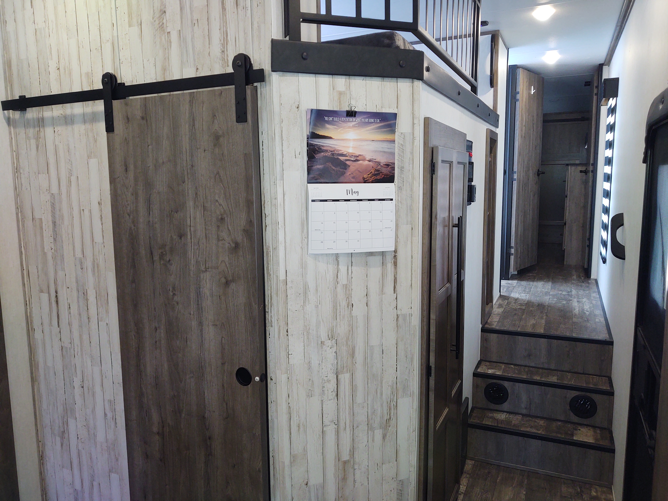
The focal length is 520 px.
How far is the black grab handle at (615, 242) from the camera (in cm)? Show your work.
Endpoints: (618, 213), (617, 258)
True size ≈ 22.6 cm
Size in pixels = √((618 - 617)² + (258 - 213)²) = 45 px
Distance = focal length × true size / size in pixels = 520 × 22.6 / 45 = 261.2 cm
